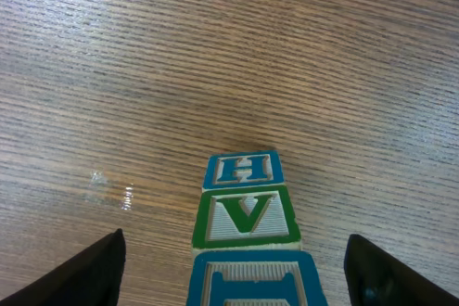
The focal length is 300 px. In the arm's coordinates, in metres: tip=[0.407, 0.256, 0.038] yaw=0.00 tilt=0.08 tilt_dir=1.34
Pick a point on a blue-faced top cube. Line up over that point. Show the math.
Blue-faced top cube: at (235, 170)
Going straight down, the gripper lands at: (233, 179)
Gap right in the image ≈ 0.001 m
Gap up in the image ≈ 0.014 m
Image right, in the arm's axes = (cos(yaw), sin(yaw)) = (cos(0.00), sin(0.00)) = (1.000, 0.000)
Image up, in the arm's axes = (-sin(yaw), cos(yaw)) = (0.000, 1.000)
Move = gap right × image right + gap up × image up = 0.001 × (1.000, 0.000) + 0.014 × (0.000, 1.000) = (0.001, 0.014) m
Goal = tip + move = (0.407, 0.256) + (0.001, 0.014) = (0.408, 0.270) m
Distance to move = √(0.001² + 0.014²) = 0.014 m
Lined up before the move (within 0.02 m)? 0.014 < 0.02, so yes
